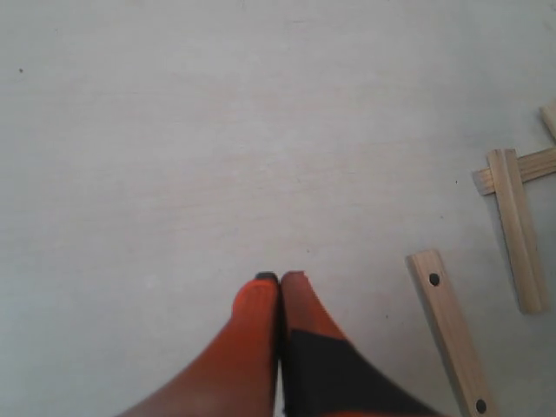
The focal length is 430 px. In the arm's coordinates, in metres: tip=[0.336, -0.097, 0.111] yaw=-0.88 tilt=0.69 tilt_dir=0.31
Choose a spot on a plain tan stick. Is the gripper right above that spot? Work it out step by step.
Plain tan stick: pixel (470, 386)
Where the gripper would land: (212, 307)
Error right in the picture ≈ 0.155 m
Error up in the picture ≈ -0.044 m
Picture right, in the arm's axes = (cos(yaw), sin(yaw)) = (cos(-0.88), sin(-0.88)) = (0.637, -0.771)
Picture up, in the arm's axes = (-sin(yaw), cos(yaw)) = (0.771, 0.637)
Move = error right × picture right + error up × picture up = 0.155 × (0.637, -0.771) + (-0.044) × (0.771, 0.637) = (0.065, -0.148) m
Goal = tip + move = (0.336, -0.097) + (0.065, -0.148) = (0.401, -0.245) m
Distance to move = √(0.065² + (-0.148)²) = 0.162 m
Lined up (within 0.02 m)? 0.162 ≥ 0.02, so no
